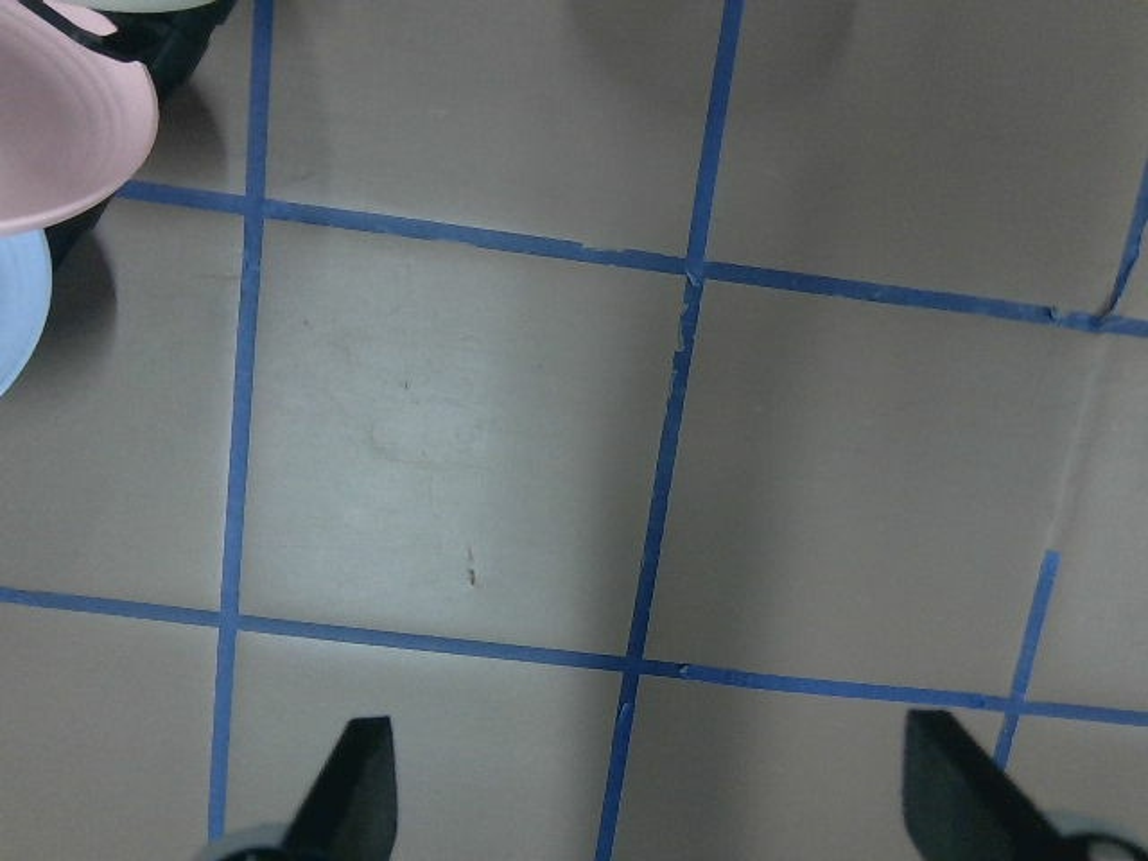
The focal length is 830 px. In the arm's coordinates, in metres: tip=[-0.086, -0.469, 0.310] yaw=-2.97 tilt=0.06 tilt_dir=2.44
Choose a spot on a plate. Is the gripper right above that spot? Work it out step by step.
Plate: pixel (78, 108)
Where the gripper would land: (582, 445)
Gap right in the image ≈ -0.239 m
Gap up in the image ≈ 0.180 m
Image right, in the arm's axes = (cos(yaw), sin(yaw)) = (cos(-2.97), sin(-2.97)) = (-0.985, -0.171)
Image up, in the arm's axes = (-sin(yaw), cos(yaw)) = (0.171, -0.985)
Move = gap right * image right + gap up * image up = -0.239 * (-0.985, -0.171) + 0.180 * (0.171, -0.985) = (0.266, -0.136) m
Goal = tip + move = (-0.086, -0.469) + (0.266, -0.136) = (0.180, -0.605) m
Length of the move = sqrt(0.266^2 + (-0.136)^2) = 0.299 m
Lined up (within 0.02 m)? 0.299 >= 0.02, so no
